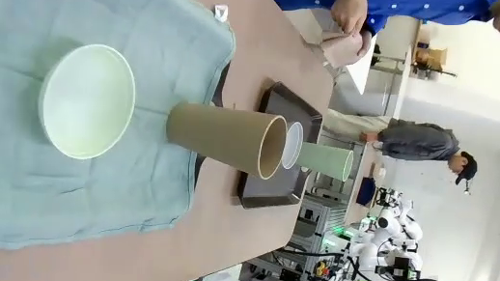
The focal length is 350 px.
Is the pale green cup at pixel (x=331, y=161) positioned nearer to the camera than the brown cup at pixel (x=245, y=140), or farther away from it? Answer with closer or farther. farther
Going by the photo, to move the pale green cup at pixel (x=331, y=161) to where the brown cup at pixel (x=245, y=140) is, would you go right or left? left
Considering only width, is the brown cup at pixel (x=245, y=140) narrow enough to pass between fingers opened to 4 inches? yep
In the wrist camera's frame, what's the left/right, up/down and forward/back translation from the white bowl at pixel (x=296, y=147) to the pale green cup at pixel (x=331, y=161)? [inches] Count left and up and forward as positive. -3.7, -1.3, +1.7
